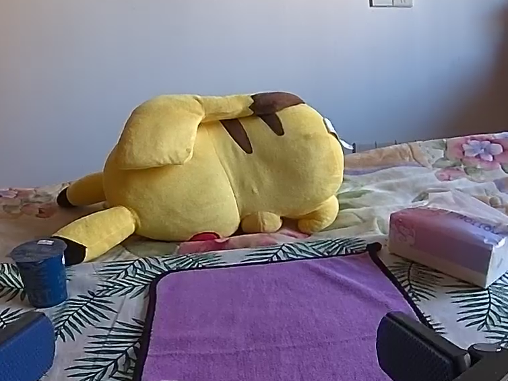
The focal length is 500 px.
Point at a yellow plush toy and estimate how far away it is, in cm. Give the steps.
Location: (193, 163)
Edge pixels: (187, 95), (205, 231)
Apparent size = √((205 − 187)² + (231 − 95)²) = 137 px
Physical size ≈ 21.4 cm
Distance from the camera = focal length × physical size / apparent size = 500 × 21.4 / 137 = 78.1 cm
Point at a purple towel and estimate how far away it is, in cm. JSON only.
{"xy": [268, 334], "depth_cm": 48.6}
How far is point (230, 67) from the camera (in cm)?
174.1
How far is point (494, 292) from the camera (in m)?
0.518
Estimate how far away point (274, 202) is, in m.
0.785
